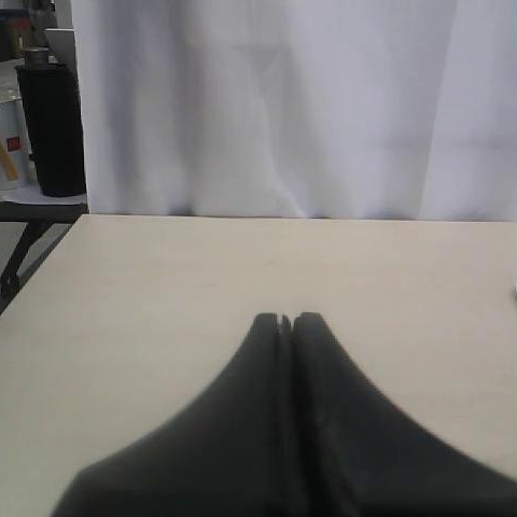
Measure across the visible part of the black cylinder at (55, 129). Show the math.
True span ≈ 19.5 cm
Opposite edges: (44, 65), (68, 195)
Span in the image = √((68 − 44)² + (195 − 65)²) = 132 px
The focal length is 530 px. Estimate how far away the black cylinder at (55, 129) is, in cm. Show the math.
Distance = focal length × true span / span in the image = 530 × 19.5 / 132 = 78.3 cm
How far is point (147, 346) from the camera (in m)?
0.46
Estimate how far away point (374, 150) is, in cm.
65.6
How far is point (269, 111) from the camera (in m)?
0.62
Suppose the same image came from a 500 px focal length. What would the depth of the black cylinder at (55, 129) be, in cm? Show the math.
Distance = focal length × true span / span in the image = 500 × 19.5 / 132 = 73.9 cm
